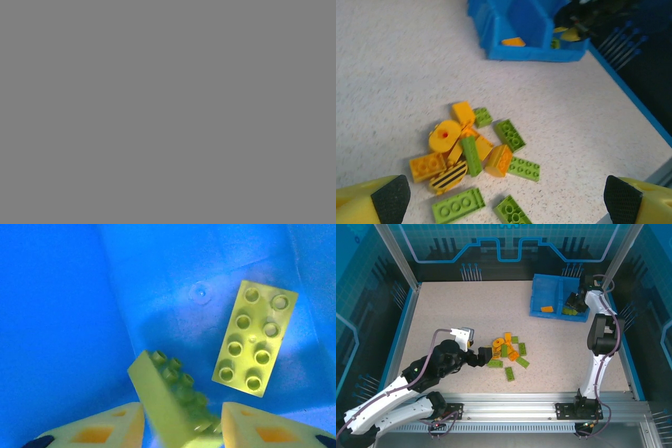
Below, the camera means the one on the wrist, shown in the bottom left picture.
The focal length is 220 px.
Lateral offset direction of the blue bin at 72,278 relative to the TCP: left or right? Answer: left
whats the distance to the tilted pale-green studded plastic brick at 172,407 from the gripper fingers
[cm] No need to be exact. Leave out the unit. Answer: 3
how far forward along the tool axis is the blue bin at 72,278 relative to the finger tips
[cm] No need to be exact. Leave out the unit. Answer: 7
